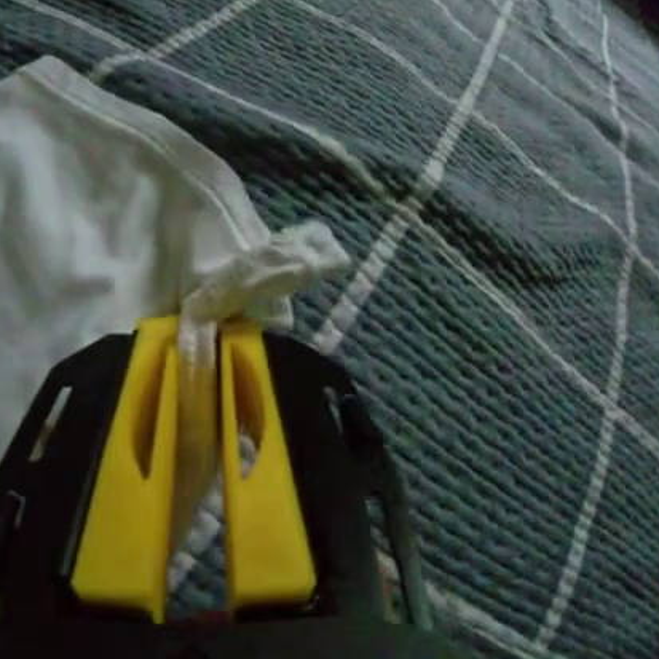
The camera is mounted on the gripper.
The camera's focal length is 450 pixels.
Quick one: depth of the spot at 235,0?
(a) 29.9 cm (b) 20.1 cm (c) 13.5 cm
a
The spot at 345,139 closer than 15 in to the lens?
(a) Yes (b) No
a
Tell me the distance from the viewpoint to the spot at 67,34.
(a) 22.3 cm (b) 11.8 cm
a
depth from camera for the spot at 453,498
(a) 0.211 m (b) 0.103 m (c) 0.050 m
a
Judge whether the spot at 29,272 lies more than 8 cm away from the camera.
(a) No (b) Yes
b
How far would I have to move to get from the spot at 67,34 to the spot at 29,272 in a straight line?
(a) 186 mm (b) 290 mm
a
